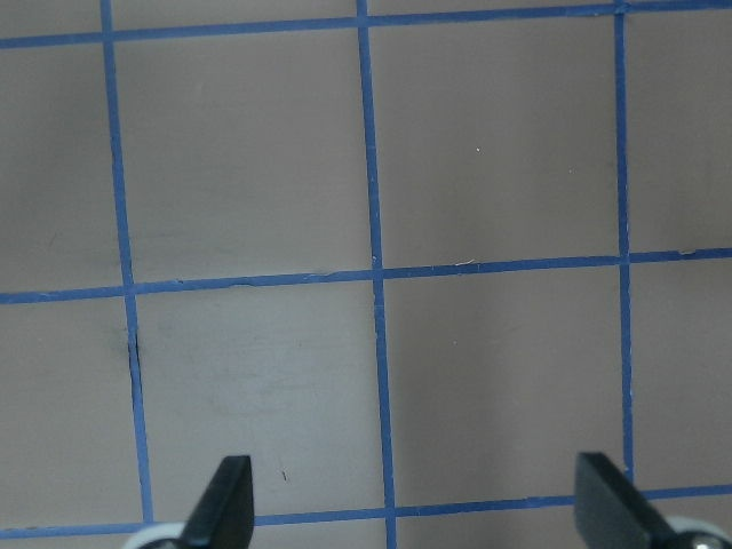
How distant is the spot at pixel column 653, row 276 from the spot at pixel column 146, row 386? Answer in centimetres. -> 50.6 cm
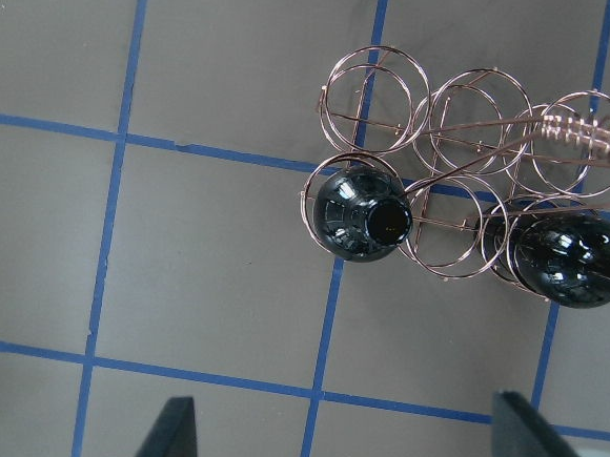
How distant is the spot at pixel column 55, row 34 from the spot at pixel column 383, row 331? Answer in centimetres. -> 46.0 cm
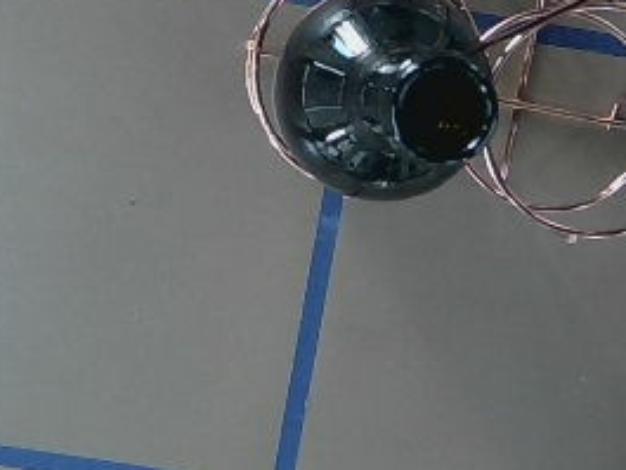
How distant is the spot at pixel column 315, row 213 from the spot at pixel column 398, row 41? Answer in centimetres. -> 19.3 cm
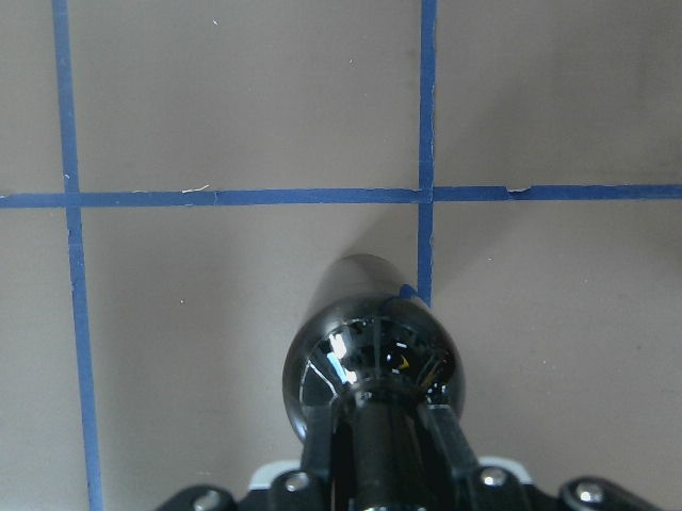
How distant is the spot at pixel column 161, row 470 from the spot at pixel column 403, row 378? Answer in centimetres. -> 27.6 cm
